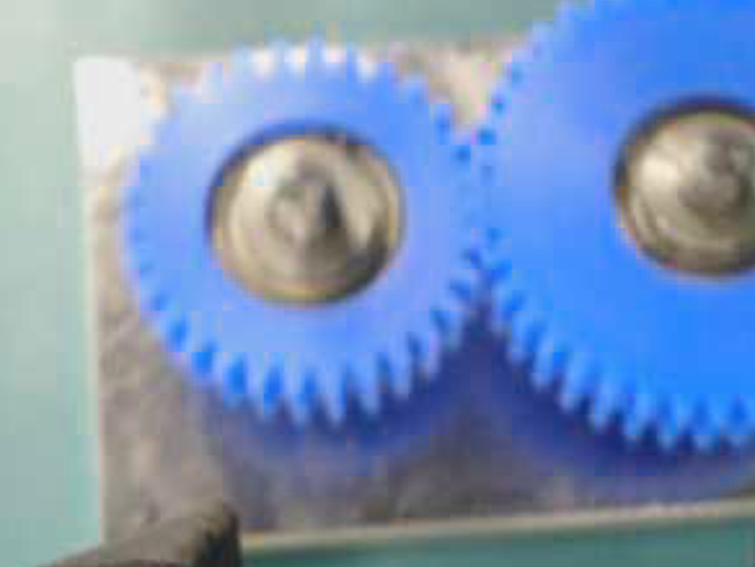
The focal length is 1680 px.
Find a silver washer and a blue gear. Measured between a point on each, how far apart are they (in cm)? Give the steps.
Silver washer: at (306, 205), depth ≈ 28.3 cm
Blue gear: at (707, 361), depth ≈ 28.6 cm
Difference across the image ≈ 7.3 cm
Depth difference = 28.6 − 28.3 = 0.3 cm
Total distance = √(difference across the image² + depth difference²) = √(7.3² + 0.3²) = 7.3 cm
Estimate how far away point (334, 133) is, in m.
0.29
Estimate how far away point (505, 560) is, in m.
0.34
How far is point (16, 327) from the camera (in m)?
0.35
